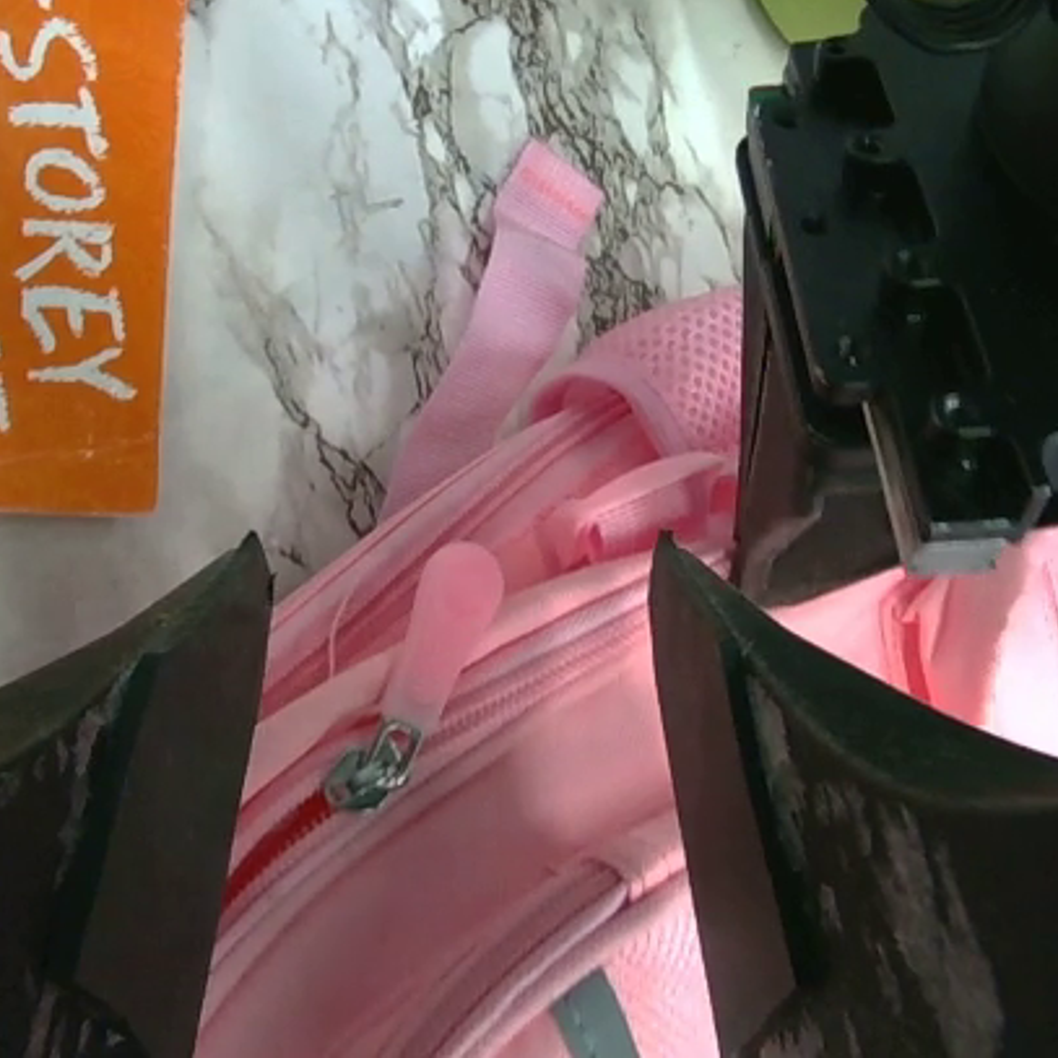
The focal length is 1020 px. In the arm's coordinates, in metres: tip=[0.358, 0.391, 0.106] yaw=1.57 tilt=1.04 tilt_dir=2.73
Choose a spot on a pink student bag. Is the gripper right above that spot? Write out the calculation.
Pink student bag: at (458, 882)
Spot straight below the gripper: (244, 548)
Error right in the image ≈ 0.004 m
Error up in the image ≈ -0.048 m
Image right, in the arm's axes = (cos(yaw), sin(yaw)) = (cos(1.57), sin(1.57)) = (0.001, 1.000)
Image up, in the arm's axes = (-sin(yaw), cos(yaw)) = (-1.000, 0.001)
Move = error right × image right + error up × image up = 0.004 × (0.001, 1.000) + (-0.048) × (-1.000, 0.001) = (0.048, 0.004) m
New position = tip + move = (0.358, 0.391) + (0.048, 0.004) = (0.406, 0.395) m
Distance to move = √(0.048² + 0.004²) = 0.048 m
Lined up (within 0.02 m)? 0.048 ≥ 0.02, so no
